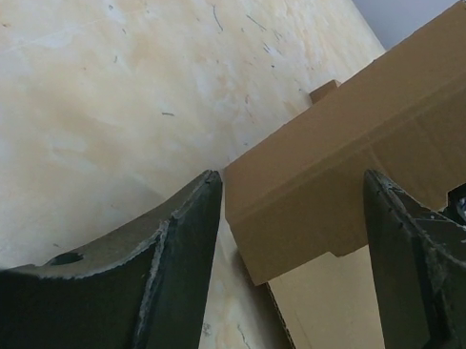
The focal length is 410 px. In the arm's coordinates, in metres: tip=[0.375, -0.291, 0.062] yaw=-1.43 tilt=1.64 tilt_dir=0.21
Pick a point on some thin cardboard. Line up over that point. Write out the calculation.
Thin cardboard: at (431, 117)
Spot straight below the gripper: (199, 229)
Offset right in the picture ≈ 0.015 m
Offset up in the picture ≈ 0.008 m
Picture right, in the arm's axes = (cos(yaw), sin(yaw)) = (cos(-1.43), sin(-1.43)) = (0.140, -0.990)
Picture up, in the arm's axes = (-sin(yaw), cos(yaw)) = (0.990, 0.140)
Move = offset right × picture right + offset up × picture up = 0.015 × (0.140, -0.990) + 0.008 × (0.990, 0.140) = (0.010, -0.014) m
New position = tip + move = (0.375, -0.291) + (0.010, -0.014) = (0.385, -0.305) m
Length of the move = √(0.010² + (-0.014)²) = 0.017 m
Lined up before the move (within 0.02 m)? 0.017 < 0.02, so yes
